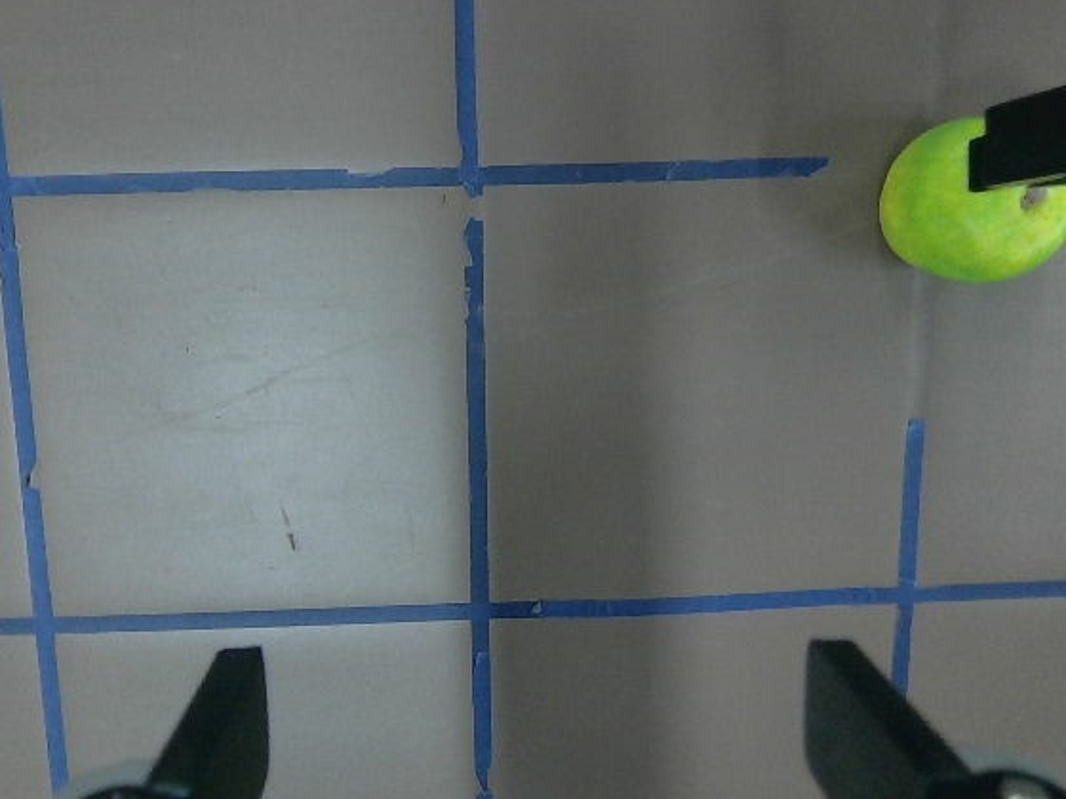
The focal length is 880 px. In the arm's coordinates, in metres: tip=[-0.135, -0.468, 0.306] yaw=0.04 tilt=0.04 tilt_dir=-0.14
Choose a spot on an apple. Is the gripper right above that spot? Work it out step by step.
Apple: pixel (992, 236)
Going straight down, the gripper lands at: (469, 384)
Offset right in the picture ≈ 0.236 m
Offset up in the picture ≈ 0.073 m
Picture right, in the arm's axes = (cos(yaw), sin(yaw)) = (cos(0.04), sin(0.04)) = (0.999, 0.040)
Picture up, in the arm's axes = (-sin(yaw), cos(yaw)) = (-0.040, 0.999)
Move = offset right × picture right + offset up × picture up = 0.236 × (0.999, 0.040) + 0.073 × (-0.040, 0.999) = (0.233, 0.082) m
Target = tip + move = (-0.135, -0.468) + (0.233, 0.082) = (0.098, -0.386) m
Distance to move = √(0.233² + 0.082²) = 0.247 m
Lined up (within 0.02 m)? 0.247 ≥ 0.02, so no
